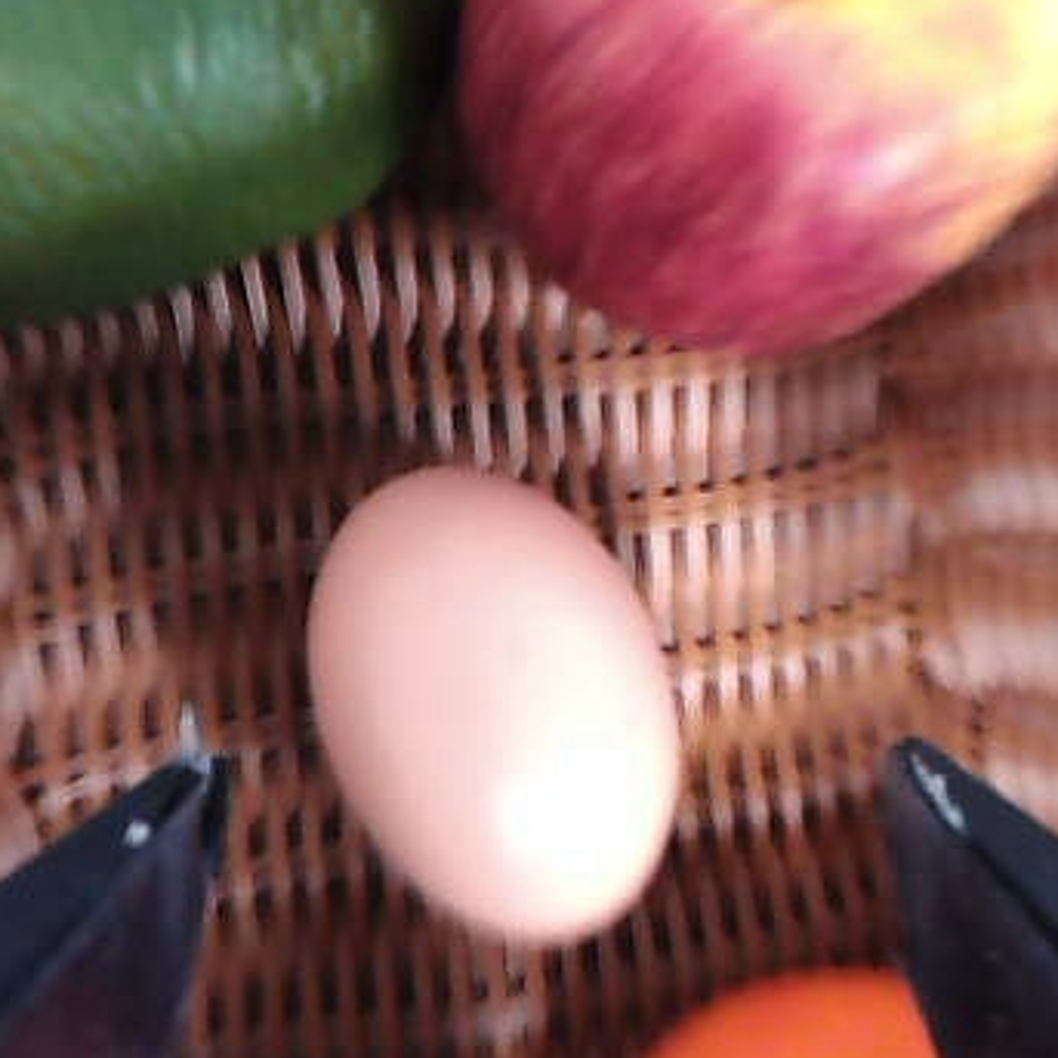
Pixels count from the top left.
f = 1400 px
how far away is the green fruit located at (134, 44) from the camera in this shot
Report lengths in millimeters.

145 mm

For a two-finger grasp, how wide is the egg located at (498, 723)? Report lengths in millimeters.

43 mm

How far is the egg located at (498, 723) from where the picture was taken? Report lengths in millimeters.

163 mm

